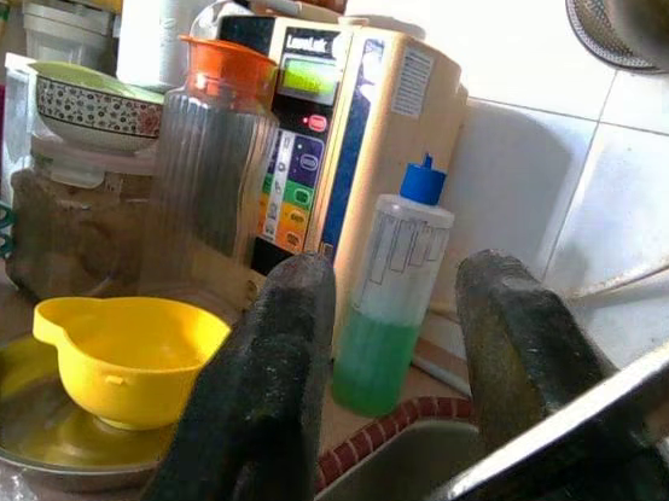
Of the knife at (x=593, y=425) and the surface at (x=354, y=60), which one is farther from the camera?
surface at (x=354, y=60)
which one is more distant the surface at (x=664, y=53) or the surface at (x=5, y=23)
surface at (x=5, y=23)
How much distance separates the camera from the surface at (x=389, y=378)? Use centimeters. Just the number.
37.6
